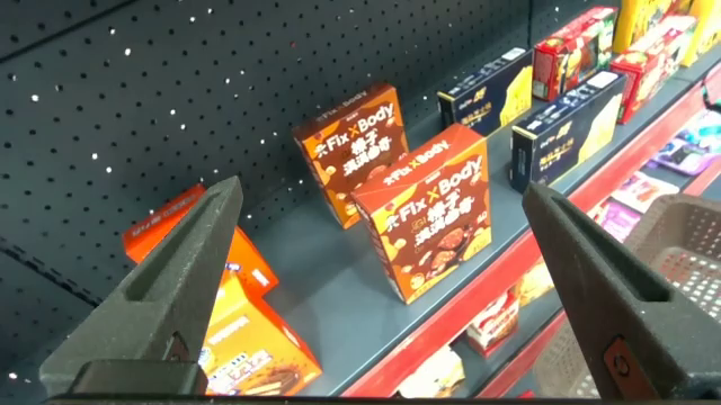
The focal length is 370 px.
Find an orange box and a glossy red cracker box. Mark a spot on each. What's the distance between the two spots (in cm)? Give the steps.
Orange box: at (246, 263), depth ≈ 48.7 cm
Glossy red cracker box: at (424, 203), depth ≈ 36.1 cm
Gap across the image ≈ 22.8 cm
Depth gap = 48.7 - 36.1 = 12.6 cm
Total distance = √(gap across the image² + depth gap²) = √(22.8² + 12.6²) = 26.0 cm
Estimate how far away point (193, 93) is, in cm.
45.4
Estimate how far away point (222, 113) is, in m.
0.49
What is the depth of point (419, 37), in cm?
61.1
